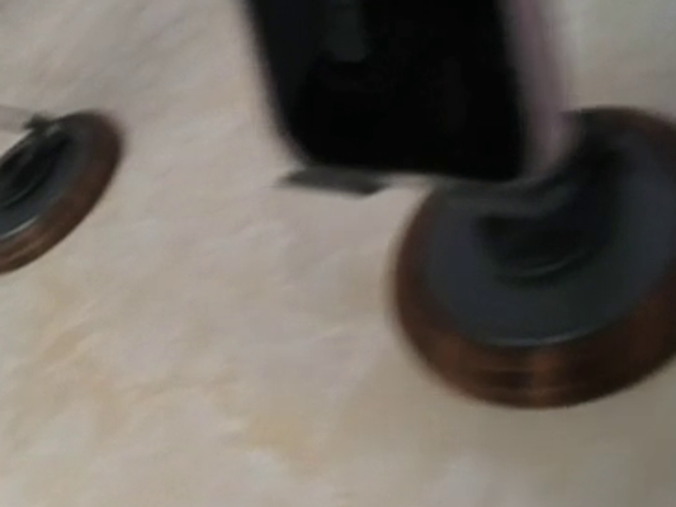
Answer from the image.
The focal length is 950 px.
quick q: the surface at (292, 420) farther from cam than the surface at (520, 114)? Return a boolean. True
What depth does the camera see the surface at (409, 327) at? 24.9 centimeters.
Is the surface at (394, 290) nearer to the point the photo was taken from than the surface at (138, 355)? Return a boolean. True
